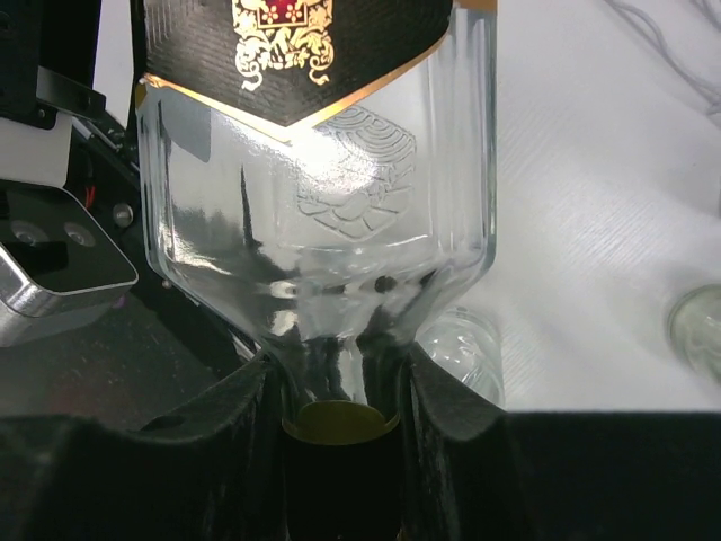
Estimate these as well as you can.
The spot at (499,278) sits 17.6 inches from the camera.
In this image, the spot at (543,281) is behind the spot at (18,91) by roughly 12.6 inches.
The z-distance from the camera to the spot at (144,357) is 22.9 inches.
